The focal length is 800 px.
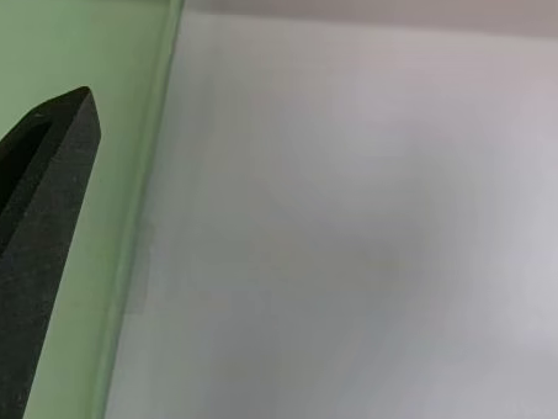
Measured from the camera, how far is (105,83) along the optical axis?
302 millimetres

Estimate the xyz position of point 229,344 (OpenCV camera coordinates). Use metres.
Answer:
(-0.016, 0.045, 0.274)

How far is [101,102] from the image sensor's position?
300 millimetres

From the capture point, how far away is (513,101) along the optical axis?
0.930 feet

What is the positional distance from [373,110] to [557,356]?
0.346 ft

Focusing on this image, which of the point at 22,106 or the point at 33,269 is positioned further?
the point at 22,106

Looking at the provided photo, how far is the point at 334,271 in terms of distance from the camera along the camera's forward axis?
10.84 inches

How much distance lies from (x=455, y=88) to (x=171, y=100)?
105 millimetres

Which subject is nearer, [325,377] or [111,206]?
[325,377]

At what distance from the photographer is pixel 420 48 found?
11.54 inches

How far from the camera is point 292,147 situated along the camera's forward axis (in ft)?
0.948

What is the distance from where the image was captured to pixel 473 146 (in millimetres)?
281

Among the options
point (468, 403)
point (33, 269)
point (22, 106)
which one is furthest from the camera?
point (22, 106)

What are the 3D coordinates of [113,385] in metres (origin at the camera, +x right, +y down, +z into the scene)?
(-0.054, 0.058, 0.275)

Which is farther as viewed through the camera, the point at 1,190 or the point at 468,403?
the point at 468,403

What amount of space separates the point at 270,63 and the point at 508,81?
88 millimetres

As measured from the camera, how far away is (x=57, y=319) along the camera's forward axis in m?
0.281

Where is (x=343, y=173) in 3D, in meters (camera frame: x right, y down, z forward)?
(0.023, -0.013, 0.284)

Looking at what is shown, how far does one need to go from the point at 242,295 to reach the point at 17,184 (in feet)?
0.600

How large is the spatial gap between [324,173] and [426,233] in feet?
0.137

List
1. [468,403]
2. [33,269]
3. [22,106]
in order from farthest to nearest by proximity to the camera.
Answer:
[22,106] > [468,403] > [33,269]

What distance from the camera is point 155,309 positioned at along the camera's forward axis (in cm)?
28.0

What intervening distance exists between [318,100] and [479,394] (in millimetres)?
117
